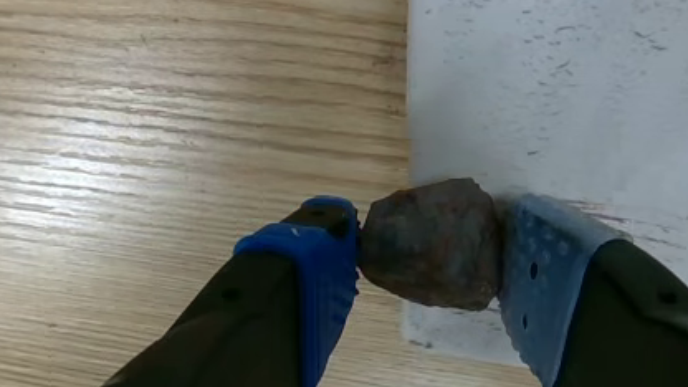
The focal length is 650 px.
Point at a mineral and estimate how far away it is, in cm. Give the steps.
Position in the image: (434, 242)
Opposite edges: (358, 244), (501, 244)
Apparent size = 501 - 358 = 143 px
Actual size ≈ 3.0 cm
Distance from the camera = focal length · actual size / apparent size = 650 · 3.0 / 143 = 13.6 cm
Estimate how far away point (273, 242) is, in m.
0.115
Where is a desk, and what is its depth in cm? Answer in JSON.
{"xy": [88, 71], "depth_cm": 13.3}
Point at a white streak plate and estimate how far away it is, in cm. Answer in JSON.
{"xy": [617, 71], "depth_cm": 9.9}
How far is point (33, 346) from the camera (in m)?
0.179
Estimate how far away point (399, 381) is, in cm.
15.8
